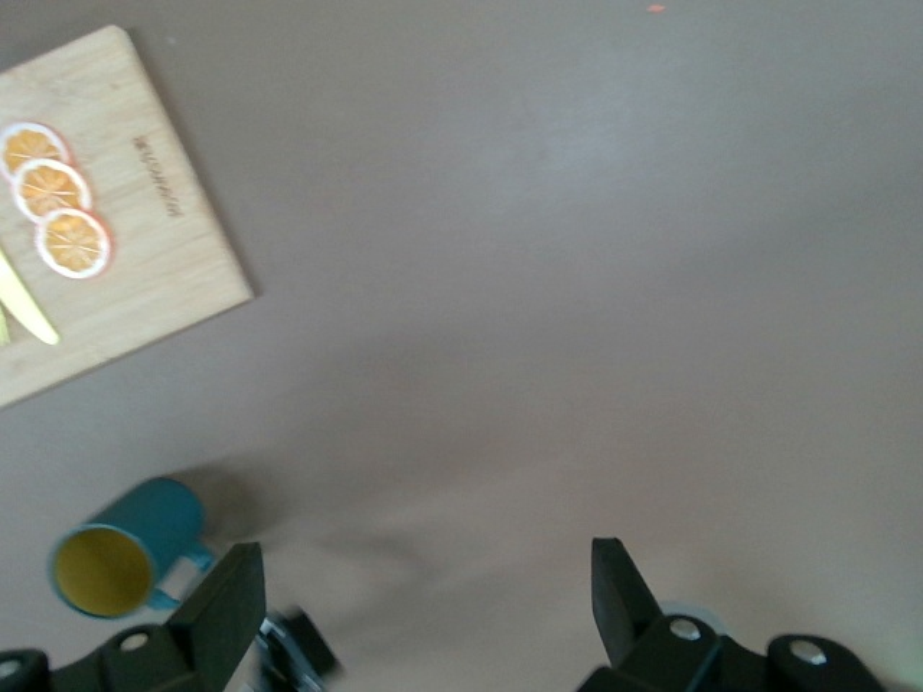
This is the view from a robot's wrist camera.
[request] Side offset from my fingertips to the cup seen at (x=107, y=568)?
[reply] It's 29.2 centimeters left.
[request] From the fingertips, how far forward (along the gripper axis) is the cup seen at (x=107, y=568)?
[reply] Close to 29.3 centimeters.
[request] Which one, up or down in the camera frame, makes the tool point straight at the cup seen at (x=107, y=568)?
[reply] Should be down.
